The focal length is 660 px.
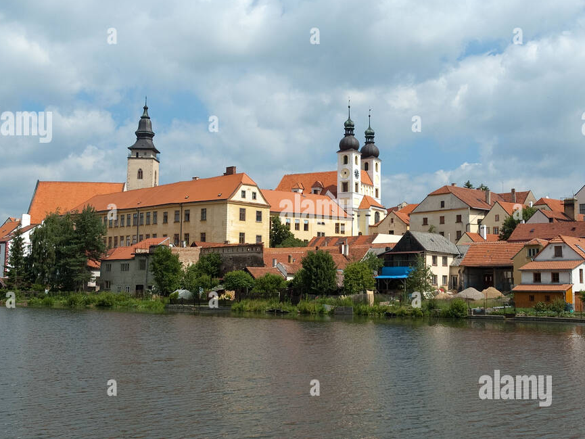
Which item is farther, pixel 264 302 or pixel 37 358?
pixel 264 302

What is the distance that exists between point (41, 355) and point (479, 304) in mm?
38065

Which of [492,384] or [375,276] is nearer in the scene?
[492,384]

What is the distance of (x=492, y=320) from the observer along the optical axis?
49.5 metres

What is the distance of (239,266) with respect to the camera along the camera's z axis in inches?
2927

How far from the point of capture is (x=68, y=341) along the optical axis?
33.5 m

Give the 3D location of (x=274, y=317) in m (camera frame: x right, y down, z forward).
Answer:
(-1.48, 8.30, 55.50)

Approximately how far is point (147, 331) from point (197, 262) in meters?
35.6

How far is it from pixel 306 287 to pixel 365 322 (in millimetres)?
15100

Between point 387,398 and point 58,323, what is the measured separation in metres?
34.6

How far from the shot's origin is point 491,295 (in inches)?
2292

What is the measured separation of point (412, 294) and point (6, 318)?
110 feet

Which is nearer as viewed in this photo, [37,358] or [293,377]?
[293,377]

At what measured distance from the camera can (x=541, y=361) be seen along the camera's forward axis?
2569 centimetres

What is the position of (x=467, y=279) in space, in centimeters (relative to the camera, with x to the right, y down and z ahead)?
(1870, 637, 6963)

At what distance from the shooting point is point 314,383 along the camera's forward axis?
20.5 m

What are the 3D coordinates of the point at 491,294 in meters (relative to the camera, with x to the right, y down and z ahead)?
(17.84, 6.75, 58.41)

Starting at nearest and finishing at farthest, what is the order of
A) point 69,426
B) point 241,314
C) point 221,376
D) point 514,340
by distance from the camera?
point 69,426 < point 221,376 < point 514,340 < point 241,314

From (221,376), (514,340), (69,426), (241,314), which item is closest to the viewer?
(69,426)

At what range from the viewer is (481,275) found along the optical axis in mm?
69339

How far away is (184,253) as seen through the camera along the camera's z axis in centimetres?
7885

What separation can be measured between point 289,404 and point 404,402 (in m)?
3.12

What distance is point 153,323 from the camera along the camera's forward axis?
47634 millimetres
